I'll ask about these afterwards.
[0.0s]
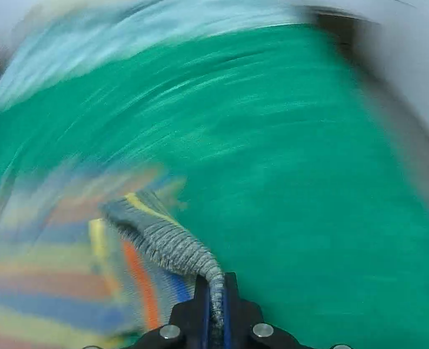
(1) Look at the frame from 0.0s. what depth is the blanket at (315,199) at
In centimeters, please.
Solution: 21.9
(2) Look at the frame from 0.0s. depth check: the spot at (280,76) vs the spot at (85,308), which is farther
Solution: spot at (280,76)
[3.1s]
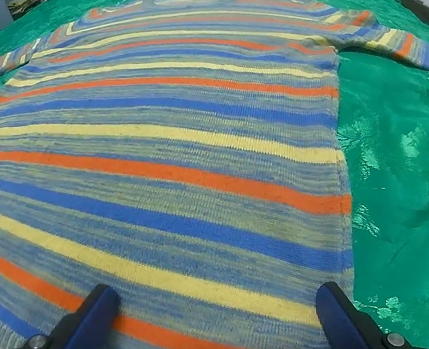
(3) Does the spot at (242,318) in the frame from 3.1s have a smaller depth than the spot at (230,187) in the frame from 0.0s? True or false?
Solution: True.
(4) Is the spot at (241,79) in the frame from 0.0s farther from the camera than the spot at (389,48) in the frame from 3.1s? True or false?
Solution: True.
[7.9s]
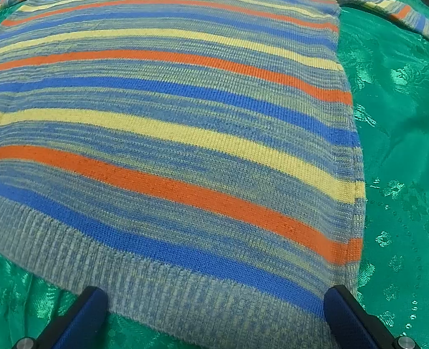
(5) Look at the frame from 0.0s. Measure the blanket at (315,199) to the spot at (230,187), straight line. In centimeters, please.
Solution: 8.1
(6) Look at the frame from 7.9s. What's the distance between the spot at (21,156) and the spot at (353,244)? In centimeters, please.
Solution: 18.0
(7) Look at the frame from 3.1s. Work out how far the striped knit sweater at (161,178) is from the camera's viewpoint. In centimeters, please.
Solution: 13.3
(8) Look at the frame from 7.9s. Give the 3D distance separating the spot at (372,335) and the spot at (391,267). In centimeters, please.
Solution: 5.2
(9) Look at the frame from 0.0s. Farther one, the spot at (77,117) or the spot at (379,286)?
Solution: spot at (77,117)
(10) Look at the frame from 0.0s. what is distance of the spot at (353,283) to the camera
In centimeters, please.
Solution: 15.9
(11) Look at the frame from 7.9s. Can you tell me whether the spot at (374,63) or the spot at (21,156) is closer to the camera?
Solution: spot at (21,156)
